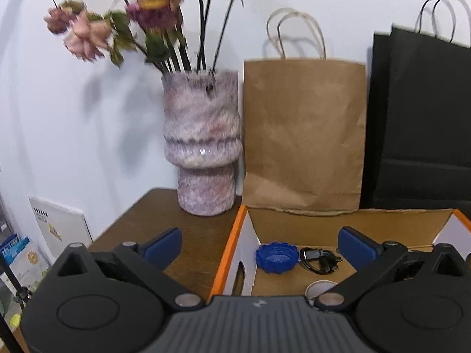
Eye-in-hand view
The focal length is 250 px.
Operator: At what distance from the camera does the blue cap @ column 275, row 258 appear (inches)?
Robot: ~11.5 in
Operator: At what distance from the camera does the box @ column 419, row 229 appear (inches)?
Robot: ~12.2 in
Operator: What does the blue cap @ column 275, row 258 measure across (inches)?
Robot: ~2.1 in
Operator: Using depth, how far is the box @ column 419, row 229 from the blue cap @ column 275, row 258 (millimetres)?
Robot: ~226 mm
